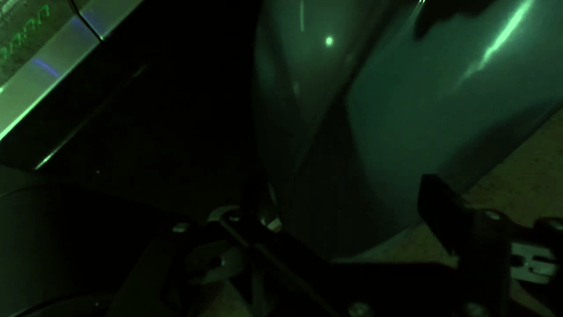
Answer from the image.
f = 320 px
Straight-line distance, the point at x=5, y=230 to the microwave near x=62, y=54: 10 inches.
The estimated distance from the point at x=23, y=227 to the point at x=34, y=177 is 3 inches.
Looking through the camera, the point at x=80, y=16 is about 6 inches away.
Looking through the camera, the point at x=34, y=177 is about 14 inches away.
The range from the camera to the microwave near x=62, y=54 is 6 inches.
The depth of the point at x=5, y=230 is 12 inches.
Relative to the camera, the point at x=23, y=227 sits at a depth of 13 inches.
